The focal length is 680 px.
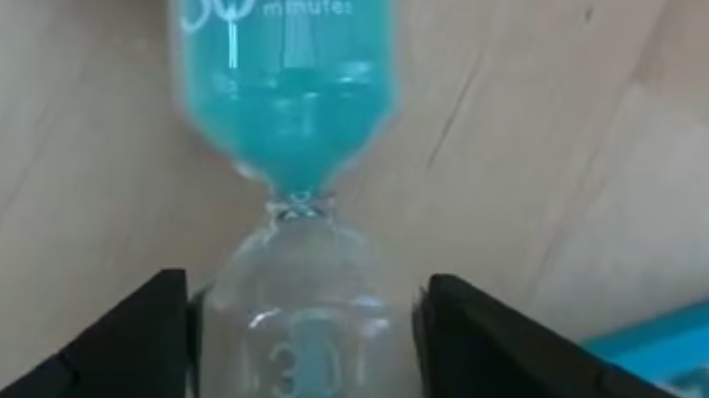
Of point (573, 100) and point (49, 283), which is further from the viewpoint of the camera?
point (573, 100)

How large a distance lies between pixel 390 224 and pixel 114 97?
5.6cm

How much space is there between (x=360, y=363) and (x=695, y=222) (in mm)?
85

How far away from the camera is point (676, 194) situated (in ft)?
0.476

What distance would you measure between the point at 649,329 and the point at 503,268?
0.027m

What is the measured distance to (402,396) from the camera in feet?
0.315

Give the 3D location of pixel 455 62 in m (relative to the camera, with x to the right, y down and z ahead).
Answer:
(0.019, -0.026, 0.135)

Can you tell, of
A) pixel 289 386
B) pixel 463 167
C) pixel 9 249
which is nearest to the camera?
pixel 289 386

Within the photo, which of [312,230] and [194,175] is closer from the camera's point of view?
[312,230]

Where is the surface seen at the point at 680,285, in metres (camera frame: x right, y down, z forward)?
(0.062, 0.017, 0.144)

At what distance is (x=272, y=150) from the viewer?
0.315 feet

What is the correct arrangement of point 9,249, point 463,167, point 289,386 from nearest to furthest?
point 289,386 → point 9,249 → point 463,167

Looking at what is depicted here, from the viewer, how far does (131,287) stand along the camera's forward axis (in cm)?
11.7

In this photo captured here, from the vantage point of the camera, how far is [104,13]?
118mm

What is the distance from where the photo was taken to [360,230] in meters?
0.128

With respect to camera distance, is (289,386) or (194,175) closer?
(289,386)

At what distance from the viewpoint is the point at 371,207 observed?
0.129m

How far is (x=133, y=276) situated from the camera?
11.8cm

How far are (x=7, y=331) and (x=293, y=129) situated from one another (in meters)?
0.064

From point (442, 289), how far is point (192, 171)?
49 mm

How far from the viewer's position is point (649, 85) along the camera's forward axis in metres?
0.145

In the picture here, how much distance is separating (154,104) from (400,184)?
4.8 centimetres

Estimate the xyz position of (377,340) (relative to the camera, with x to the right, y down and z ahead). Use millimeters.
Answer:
(3, 19, 95)
